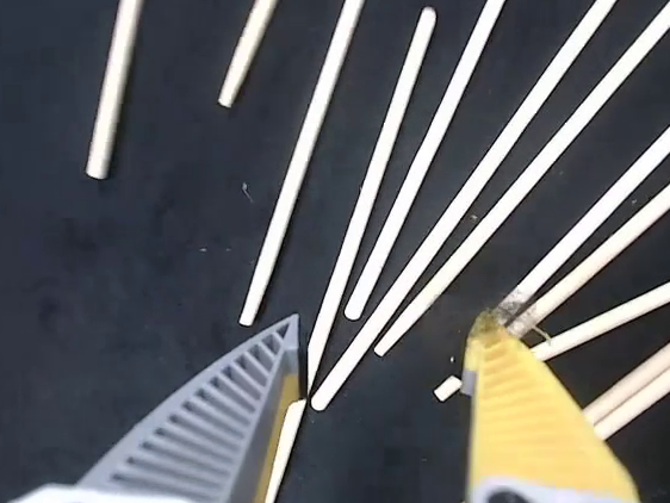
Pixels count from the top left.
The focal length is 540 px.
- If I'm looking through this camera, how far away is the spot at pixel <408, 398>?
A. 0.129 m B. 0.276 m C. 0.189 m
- C
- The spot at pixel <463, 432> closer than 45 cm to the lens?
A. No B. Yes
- B
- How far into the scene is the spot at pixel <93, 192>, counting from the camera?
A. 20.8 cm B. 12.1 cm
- A
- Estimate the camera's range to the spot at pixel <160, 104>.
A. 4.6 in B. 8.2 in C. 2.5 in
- B
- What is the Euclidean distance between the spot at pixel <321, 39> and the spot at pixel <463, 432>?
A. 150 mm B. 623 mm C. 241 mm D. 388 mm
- A
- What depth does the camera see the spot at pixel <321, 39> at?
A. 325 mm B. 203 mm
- B
